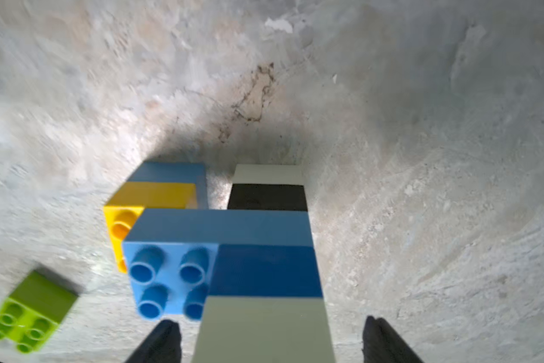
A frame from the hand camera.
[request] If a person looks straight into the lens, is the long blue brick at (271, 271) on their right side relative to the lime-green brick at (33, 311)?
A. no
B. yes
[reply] A
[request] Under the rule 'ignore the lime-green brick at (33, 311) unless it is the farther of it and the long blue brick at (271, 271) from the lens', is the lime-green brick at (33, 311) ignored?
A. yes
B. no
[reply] B
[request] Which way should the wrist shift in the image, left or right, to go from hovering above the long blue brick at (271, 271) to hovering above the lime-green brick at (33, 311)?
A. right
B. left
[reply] B
